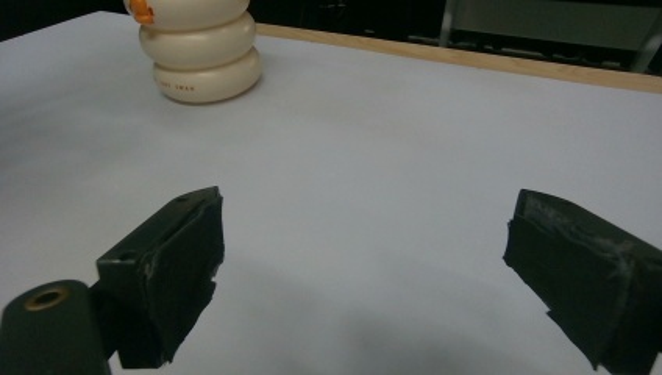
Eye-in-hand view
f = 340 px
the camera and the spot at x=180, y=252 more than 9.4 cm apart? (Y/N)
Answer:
N
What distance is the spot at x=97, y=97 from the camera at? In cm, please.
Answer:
33.0
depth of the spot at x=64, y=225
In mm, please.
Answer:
206
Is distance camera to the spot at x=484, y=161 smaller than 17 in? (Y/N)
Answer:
Y
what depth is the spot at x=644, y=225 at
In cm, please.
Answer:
19.4
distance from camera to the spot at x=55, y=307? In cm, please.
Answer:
5.6
